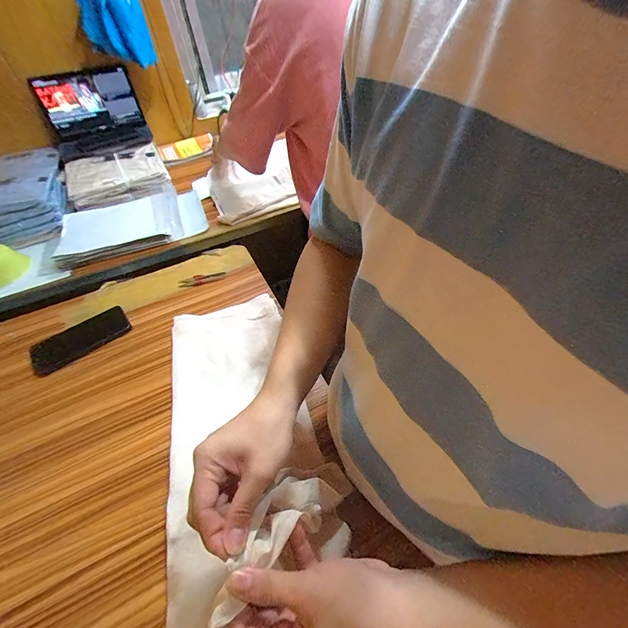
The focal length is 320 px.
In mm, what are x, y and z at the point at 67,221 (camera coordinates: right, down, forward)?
(-621, -232, 804)

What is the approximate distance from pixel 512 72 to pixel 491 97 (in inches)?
0.43

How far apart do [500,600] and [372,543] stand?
7.21 inches

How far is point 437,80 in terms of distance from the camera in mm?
174

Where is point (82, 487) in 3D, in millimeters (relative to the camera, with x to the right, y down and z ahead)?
(-317, 237, 438)

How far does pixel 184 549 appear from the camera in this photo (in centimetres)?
36.9

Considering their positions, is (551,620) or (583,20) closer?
(583,20)

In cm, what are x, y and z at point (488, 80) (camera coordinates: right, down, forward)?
(8.2, -10.9, 15.0)

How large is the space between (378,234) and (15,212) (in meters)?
0.93

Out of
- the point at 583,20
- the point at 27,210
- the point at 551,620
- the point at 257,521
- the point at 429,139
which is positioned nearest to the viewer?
the point at 583,20

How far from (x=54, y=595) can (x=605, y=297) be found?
1.889ft

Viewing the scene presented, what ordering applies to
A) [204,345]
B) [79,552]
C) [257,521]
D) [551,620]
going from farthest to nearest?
1. [204,345]
2. [79,552]
3. [257,521]
4. [551,620]

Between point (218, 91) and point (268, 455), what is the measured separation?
1.37 m

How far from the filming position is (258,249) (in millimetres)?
863

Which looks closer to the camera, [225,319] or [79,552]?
[79,552]

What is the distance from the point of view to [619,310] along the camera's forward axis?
0.13 metres

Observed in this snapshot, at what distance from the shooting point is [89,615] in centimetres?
35.1

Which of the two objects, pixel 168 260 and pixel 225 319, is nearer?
pixel 225 319

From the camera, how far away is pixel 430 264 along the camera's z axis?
205 millimetres

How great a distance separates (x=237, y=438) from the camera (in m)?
0.29

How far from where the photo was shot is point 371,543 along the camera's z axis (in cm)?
37.7

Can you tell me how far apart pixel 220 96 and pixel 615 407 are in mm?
1464

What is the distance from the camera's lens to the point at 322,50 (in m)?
0.51
